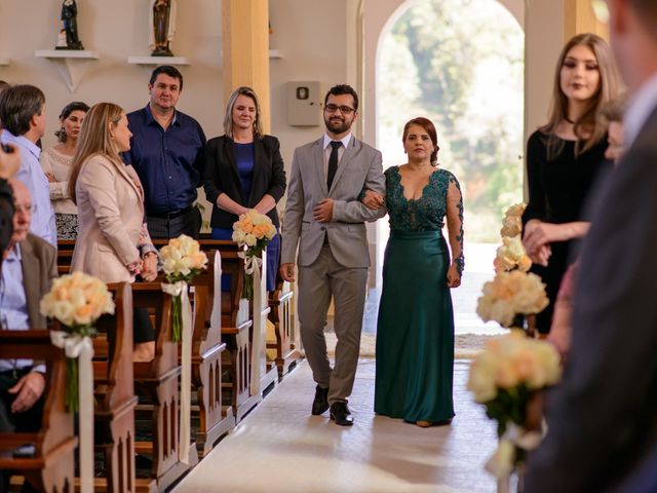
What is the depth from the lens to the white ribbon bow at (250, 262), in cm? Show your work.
Edges: (240, 258), (262, 258)
Real size across the view ≈ 14.7 cm
Size in the image = 262 - 240 = 22 px
Focal length ≈ 1090 px
Depth = focal length * real size / size in the image = 1090 * 14.7 / 22 = 728.3 cm
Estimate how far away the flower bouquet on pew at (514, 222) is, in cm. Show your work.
Edges: (516, 203), (511, 237)
Real size across the view ≈ 21.5 cm
Size in the image = sqrt((516 - 511)^2 + (237 - 203)^2) = 34 px
Depth = focal length * real size / size in the image = 1090 * 21.5 / 34 = 689.3 cm
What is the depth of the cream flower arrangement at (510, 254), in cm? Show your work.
Edges: (493, 262), (531, 262)
Real size across the view ≈ 18.7 cm
Size in the image = 531 - 493 = 38 px
Depth = focal length * real size / size in the image = 1090 * 18.7 / 38 = 536.4 cm
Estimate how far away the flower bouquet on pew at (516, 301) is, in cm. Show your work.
Edges: (478, 299), (548, 299)
Real size across the view ≈ 23.4 cm
Size in the image = 548 - 478 = 70 px
Depth = focal length * real size / size in the image = 1090 * 23.4 / 70 = 364.4 cm
